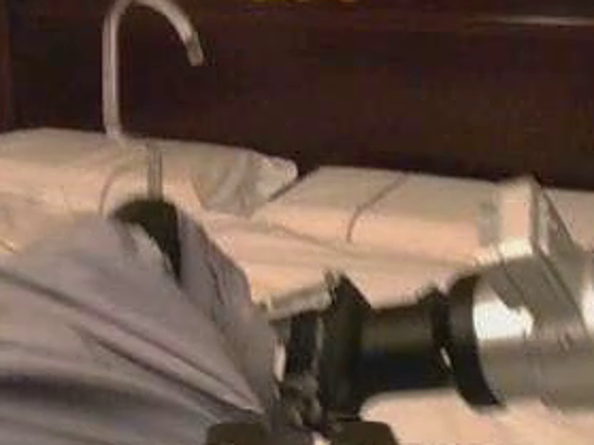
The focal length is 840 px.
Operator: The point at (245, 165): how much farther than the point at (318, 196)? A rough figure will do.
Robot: about 1 foot
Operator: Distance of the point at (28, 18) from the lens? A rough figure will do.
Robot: about 7 feet
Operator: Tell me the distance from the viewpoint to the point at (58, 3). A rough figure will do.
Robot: about 7 feet
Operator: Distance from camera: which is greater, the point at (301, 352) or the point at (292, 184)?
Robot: the point at (292, 184)
